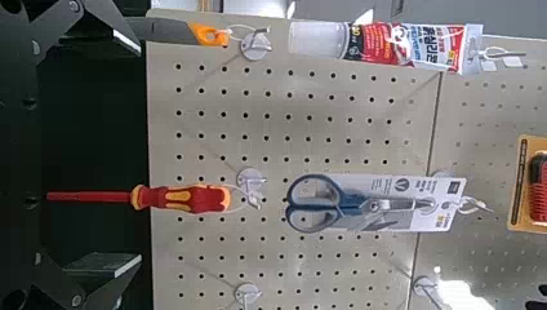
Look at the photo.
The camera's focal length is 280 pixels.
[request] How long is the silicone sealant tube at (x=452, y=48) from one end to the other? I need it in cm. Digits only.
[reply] 20.4
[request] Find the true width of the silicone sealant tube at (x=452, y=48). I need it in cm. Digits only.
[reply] 4.0
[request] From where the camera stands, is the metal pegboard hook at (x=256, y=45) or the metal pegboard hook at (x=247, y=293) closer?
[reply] metal pegboard hook at (x=256, y=45)
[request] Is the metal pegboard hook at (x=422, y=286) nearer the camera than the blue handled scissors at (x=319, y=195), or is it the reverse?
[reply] blue handled scissors
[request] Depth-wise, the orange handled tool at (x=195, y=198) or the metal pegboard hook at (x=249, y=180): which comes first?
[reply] orange handled tool
